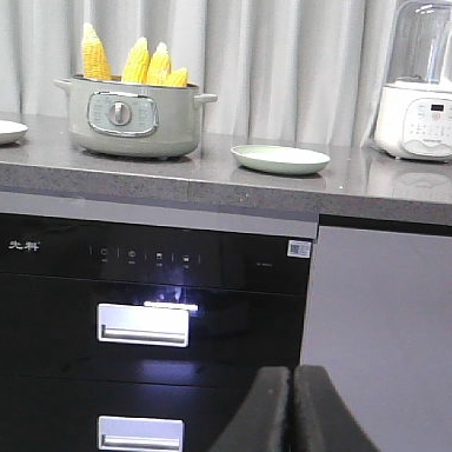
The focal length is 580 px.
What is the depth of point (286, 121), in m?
1.565
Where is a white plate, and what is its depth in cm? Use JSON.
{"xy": [313, 164], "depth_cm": 108.8}
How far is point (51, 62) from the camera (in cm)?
151.3
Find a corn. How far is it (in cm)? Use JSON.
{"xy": [97, 67], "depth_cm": 110.4}
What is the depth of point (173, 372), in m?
1.114
